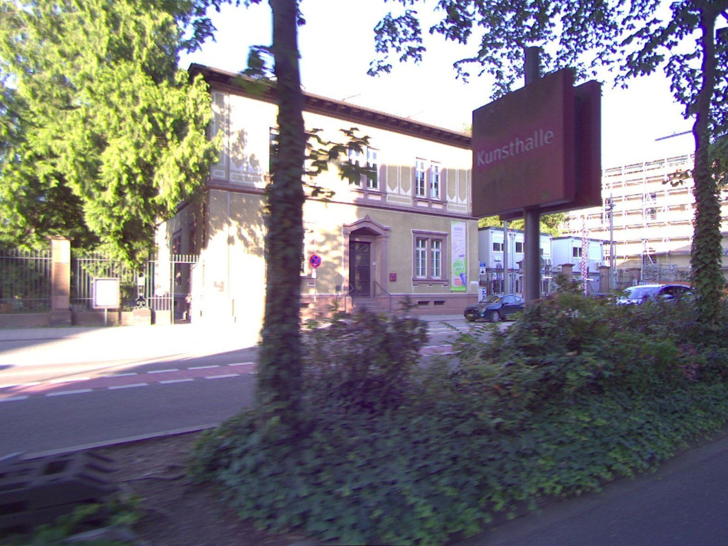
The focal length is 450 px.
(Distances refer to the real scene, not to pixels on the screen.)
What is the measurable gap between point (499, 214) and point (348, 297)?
17.5 meters

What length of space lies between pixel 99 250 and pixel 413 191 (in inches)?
629

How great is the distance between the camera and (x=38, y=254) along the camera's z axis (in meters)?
16.5

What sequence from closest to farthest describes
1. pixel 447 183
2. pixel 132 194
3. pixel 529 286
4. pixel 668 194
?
1. pixel 529 286
2. pixel 132 194
3. pixel 447 183
4. pixel 668 194

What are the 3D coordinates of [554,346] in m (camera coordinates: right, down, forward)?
(1.89, 0.71, 4.43)

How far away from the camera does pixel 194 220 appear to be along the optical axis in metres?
21.4

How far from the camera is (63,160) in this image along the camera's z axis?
14.1 meters

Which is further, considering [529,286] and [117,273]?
[117,273]

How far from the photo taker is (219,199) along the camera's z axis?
19.5 metres

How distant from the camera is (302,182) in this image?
9.71ft

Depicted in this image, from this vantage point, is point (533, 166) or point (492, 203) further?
point (492, 203)

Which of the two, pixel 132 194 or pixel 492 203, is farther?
pixel 132 194

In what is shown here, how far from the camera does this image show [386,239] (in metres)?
24.5

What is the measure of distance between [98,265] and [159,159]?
564 cm

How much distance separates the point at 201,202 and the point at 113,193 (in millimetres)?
5639

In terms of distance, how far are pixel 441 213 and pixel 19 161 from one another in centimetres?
1986

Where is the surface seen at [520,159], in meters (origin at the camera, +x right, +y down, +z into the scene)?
(1.67, -1.17, 4.81)

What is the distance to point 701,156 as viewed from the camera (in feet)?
20.4

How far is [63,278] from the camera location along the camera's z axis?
655 inches

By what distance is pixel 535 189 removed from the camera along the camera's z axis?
460cm

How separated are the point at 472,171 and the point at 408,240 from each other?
19.9 meters

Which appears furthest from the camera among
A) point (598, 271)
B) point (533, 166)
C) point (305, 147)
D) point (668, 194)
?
point (668, 194)

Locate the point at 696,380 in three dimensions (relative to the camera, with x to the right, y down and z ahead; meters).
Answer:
(3.95, 1.23, 5.29)
